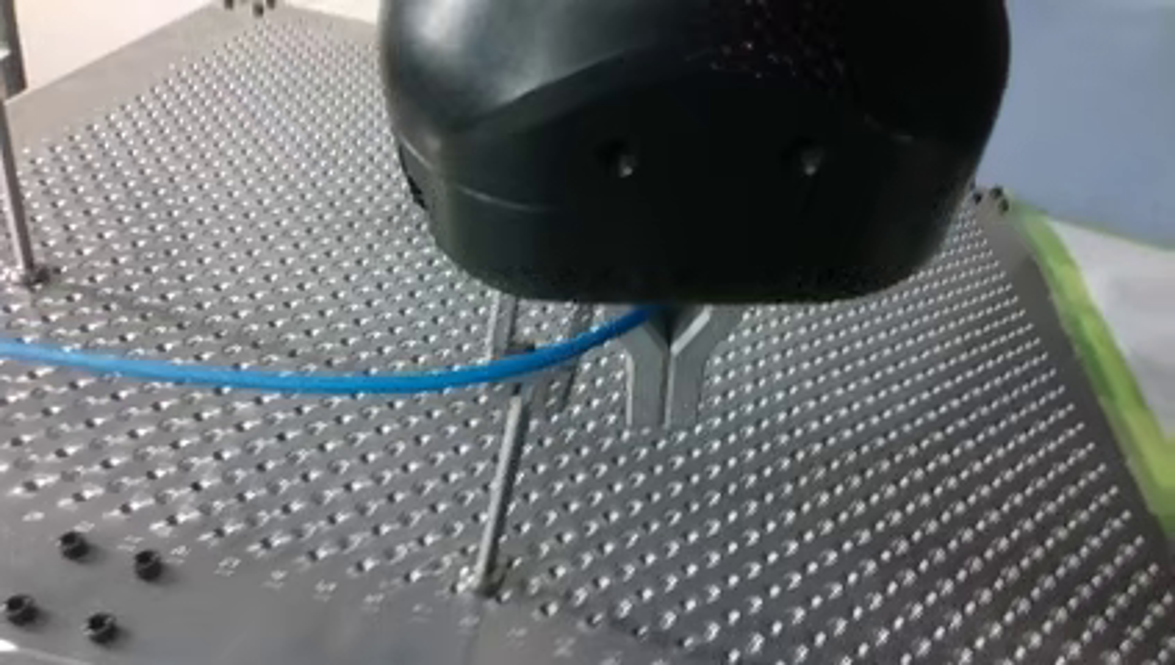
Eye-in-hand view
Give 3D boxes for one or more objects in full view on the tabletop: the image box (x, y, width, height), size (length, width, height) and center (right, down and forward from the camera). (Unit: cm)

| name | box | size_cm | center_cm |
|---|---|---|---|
| metal rod | [468, 391, 61, 205] | [1.1, 0.8, 10.1] | [-3.4, 6.8, 33.0] |

